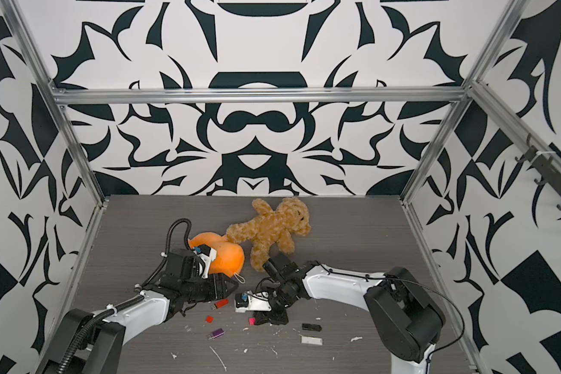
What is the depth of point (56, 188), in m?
0.999
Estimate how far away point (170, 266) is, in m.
0.723
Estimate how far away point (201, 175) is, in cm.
118.8
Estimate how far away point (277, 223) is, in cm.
105.9
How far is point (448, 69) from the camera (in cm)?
90.2
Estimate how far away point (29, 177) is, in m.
0.875
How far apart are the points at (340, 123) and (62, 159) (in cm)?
89.2
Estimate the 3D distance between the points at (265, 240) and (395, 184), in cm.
58.9
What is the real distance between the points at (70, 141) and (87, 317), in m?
0.759
